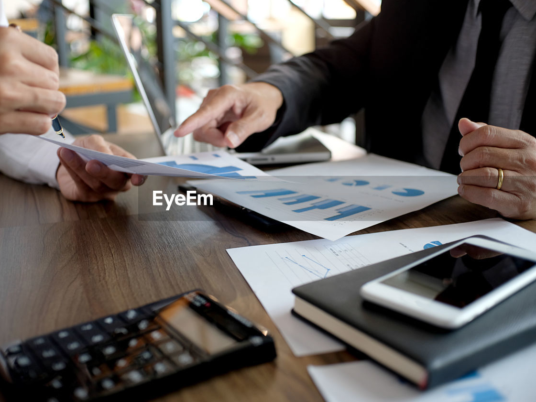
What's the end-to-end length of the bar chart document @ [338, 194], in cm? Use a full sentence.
At its longest, the bar chart document @ [338, 194] measures roughly 28.0 centimetres.

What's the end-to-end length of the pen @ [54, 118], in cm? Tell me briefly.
At its longest, the pen @ [54, 118] measures roughly 11.9 centimetres.

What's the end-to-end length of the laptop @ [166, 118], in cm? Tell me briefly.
At its longest, the laptop @ [166, 118] measures roughly 34.5 centimetres.

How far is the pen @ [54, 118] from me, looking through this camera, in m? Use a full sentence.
Seen from the camera, the pen @ [54, 118] lies at a depth of 0.638 metres.

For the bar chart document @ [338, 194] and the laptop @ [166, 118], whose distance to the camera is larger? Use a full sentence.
Of the pair the bar chart document @ [338, 194] and the laptop @ [166, 118], the one farther out is the laptop.

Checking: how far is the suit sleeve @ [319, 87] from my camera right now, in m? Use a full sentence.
Looking through the camera, the suit sleeve @ [319, 87] is about 0.919 metres away.

